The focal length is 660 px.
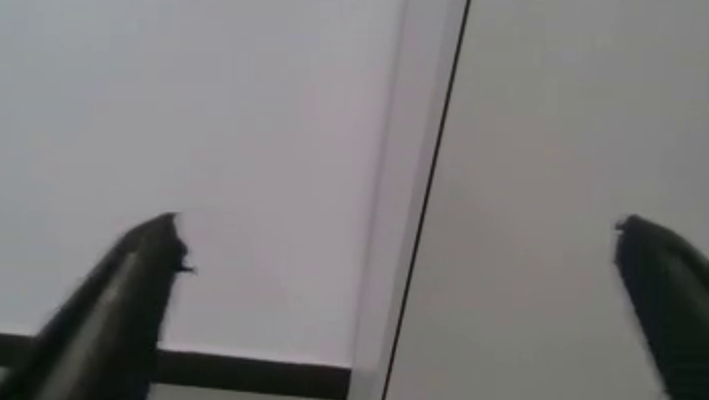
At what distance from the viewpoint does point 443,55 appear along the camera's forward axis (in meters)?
0.324

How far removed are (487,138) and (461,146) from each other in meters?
0.014

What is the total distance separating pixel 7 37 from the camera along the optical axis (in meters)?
0.565

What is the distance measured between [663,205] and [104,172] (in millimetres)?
491

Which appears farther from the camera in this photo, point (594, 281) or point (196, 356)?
point (196, 356)

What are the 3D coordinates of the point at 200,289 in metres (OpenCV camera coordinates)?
(-0.169, 0.098, 0.707)

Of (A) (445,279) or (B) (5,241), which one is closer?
(A) (445,279)

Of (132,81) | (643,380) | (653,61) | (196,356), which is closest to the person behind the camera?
(653,61)

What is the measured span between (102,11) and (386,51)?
0.786 ft

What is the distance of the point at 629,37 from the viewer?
12.77 inches

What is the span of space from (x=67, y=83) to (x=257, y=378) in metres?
0.392

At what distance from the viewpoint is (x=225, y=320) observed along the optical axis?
73.1 cm

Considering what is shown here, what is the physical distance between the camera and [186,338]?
74.4cm

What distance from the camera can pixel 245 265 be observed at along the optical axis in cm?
69.1

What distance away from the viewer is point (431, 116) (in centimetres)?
34.1

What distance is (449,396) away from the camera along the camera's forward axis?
18.56 inches

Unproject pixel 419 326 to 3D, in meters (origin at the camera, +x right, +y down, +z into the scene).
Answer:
(0.042, 0.084, 0.429)

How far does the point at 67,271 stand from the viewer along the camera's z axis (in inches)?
27.26

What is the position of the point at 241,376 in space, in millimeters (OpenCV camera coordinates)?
(-138, 212, 770)

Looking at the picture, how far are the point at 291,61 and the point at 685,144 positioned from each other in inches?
13.06

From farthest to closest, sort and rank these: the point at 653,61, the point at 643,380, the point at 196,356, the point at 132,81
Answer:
the point at 196,356 > the point at 132,81 > the point at 643,380 > the point at 653,61

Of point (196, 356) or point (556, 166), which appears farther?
point (196, 356)

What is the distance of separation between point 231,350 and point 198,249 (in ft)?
0.490
